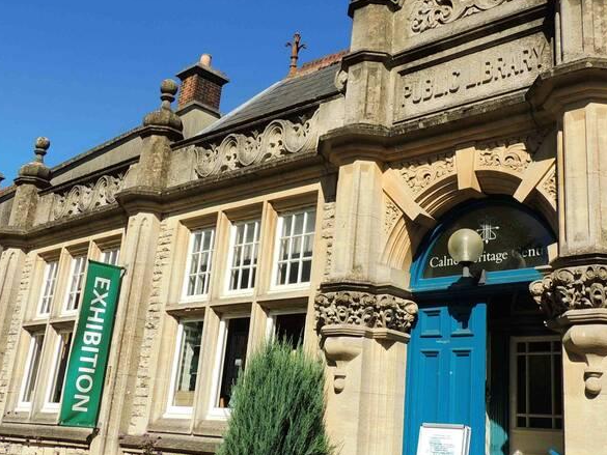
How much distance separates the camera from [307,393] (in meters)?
7.34

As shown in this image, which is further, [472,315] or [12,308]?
[12,308]

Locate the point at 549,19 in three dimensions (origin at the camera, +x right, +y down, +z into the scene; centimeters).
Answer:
(276, -234, 748)

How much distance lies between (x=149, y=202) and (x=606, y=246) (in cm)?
735

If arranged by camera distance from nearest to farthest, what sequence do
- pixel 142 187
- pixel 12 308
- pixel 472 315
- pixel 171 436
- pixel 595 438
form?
pixel 595 438 → pixel 472 315 → pixel 171 436 → pixel 142 187 → pixel 12 308

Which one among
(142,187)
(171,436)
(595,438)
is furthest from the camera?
(142,187)

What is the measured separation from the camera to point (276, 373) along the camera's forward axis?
7.34m

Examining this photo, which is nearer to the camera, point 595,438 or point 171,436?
point 595,438

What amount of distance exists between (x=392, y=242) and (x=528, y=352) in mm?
2332

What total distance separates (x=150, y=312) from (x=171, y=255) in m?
0.96

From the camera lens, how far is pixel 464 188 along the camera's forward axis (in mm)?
7711

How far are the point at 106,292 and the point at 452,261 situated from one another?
5.63 m

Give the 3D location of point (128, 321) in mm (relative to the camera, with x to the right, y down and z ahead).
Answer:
(-2693, 1461, 10363)

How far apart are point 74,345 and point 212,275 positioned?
2416 millimetres

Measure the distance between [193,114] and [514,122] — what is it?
30.4 feet

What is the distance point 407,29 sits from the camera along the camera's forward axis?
9.02m

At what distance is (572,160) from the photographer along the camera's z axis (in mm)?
6431

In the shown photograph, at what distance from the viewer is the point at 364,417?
7.40 meters

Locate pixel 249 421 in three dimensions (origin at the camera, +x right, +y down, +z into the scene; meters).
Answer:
(-0.58, 2.11, 7.19)

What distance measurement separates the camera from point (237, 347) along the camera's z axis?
9591 mm

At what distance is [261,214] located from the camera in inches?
384

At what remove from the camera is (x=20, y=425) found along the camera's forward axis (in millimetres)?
11776

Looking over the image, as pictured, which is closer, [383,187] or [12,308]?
[383,187]
